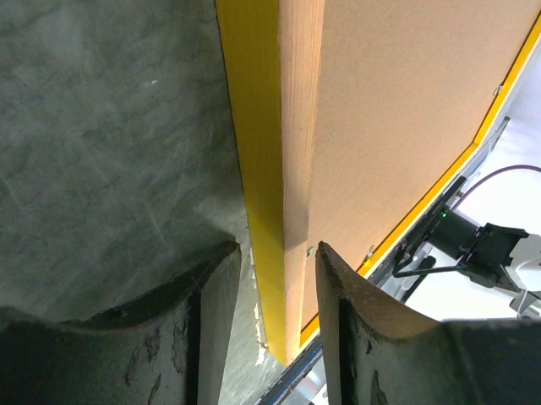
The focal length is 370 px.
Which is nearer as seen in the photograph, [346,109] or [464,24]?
[346,109]

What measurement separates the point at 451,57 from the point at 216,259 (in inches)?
7.27

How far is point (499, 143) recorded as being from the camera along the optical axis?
2.362 feet

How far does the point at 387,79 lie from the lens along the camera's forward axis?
163 mm

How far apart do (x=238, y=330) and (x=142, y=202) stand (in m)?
0.137

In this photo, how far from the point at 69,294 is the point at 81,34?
0.222 ft

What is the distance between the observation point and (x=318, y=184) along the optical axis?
17.0 centimetres

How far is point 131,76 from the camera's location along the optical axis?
3.08 inches

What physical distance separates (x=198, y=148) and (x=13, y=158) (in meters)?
0.045

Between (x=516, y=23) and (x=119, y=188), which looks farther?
(x=516, y=23)

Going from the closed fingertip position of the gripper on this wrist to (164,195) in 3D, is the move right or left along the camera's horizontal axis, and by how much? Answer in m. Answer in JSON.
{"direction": "left", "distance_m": 0.032}

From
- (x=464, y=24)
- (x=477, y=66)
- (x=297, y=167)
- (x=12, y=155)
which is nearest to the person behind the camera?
(x=12, y=155)

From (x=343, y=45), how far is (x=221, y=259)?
0.083 m

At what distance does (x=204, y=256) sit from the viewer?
14.1 cm

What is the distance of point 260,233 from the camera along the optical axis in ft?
0.478

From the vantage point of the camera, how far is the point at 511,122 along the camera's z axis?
0.679 m

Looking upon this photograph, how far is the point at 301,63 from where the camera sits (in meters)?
0.085

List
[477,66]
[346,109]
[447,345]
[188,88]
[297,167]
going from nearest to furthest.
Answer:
[447,345], [188,88], [297,167], [346,109], [477,66]

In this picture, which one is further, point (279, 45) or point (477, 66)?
point (477, 66)

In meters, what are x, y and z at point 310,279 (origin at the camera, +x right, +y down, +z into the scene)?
(0.025, 0.048, 0.224)

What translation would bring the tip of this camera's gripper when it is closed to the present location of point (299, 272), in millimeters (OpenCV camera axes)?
(12, 14, 19)

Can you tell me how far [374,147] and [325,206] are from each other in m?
0.043

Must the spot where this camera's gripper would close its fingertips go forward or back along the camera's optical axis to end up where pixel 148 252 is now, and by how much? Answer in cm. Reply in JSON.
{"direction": "back", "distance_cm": 3.5}

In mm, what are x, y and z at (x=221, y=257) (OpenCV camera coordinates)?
(-16, 18, 121)

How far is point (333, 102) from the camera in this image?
0.139m

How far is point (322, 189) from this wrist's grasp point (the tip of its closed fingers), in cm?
4.4

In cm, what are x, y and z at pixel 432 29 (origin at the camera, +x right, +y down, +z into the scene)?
(7.7, -8.3, 16.9)
